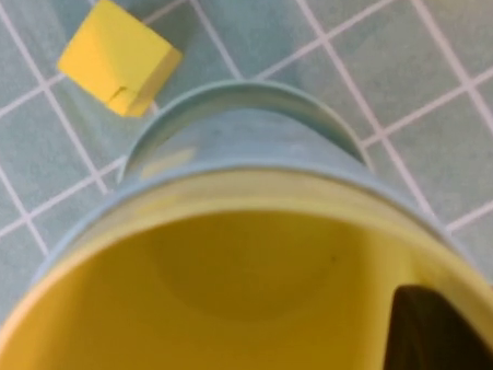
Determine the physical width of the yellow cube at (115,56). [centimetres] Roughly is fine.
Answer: Something like 4 centimetres.
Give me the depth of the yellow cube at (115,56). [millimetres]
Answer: Roughly 262 millimetres from the viewpoint.
